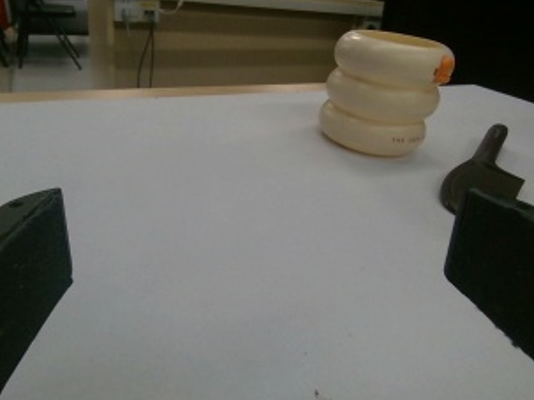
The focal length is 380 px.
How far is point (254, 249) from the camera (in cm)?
22.6
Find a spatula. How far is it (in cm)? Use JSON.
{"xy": [480, 168], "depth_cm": 33.1}
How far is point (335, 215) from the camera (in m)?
0.266
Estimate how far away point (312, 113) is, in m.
0.449
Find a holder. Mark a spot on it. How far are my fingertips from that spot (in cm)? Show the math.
Where the fingertips would meet: at (251, 217), depth ≈ 11.2 cm
Holder: at (385, 90), depth ≈ 32.7 cm
Ahead = object depth - fingertip depth = 32.7 - 11.2 = 21.5 cm
Right of the fingertips ≈ 13.6 cm
Down from the fingertips ≈ -9.6 cm
Total distance = √(ahead² + right² + down²) = √(21.5² + 13.6² + (-9.6)²) = 27.2 cm
